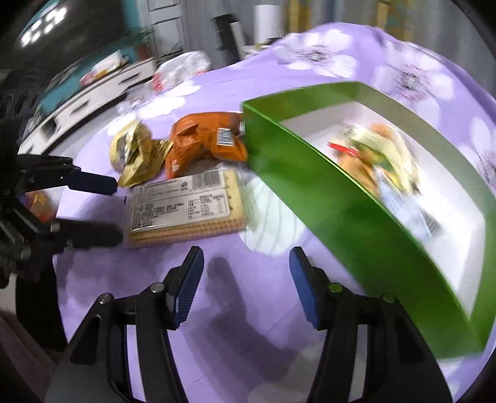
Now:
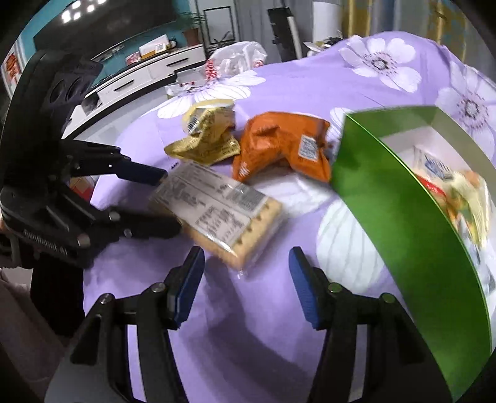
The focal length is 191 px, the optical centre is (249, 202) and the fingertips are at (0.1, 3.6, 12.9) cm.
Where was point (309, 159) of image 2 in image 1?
[226, 146]
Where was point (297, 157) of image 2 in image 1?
[216, 146]
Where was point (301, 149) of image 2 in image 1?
[219, 139]
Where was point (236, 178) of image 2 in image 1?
[170, 175]
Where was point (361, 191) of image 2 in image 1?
[272, 165]
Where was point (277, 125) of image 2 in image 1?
[196, 124]
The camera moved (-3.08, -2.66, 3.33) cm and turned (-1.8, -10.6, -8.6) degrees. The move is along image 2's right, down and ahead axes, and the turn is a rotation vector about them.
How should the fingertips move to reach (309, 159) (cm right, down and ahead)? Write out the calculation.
Same point in image 1: (226, 146)
Lens distortion: too large to triangulate
Estimated depth ≈ 13.2 cm
Right of the camera ≈ 4.4 cm
Down from the camera ≈ -3.1 cm
From the fingertips = (right, down, depth) − fingertips = (4.4, -3.1, 13.2) − (0.1, 3.6, 12.9) = (4.3, -6.7, 0.3) cm
Would closing now pinch that exact spot? no
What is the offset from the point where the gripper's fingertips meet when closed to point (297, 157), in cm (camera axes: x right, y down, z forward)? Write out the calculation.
Same point in image 1: (216, 146)
Lens distortion: too large to triangulate
Estimated depth ≈ 13.5 cm
Right of the camera ≈ 3.6 cm
Down from the camera ≈ -3.3 cm
From the fingertips = (right, down, depth) − fingertips = (3.6, -3.3, 13.5) − (0.1, 3.6, 12.9) = (3.5, -6.9, 0.6) cm
Would closing now pinch that exact spot? no
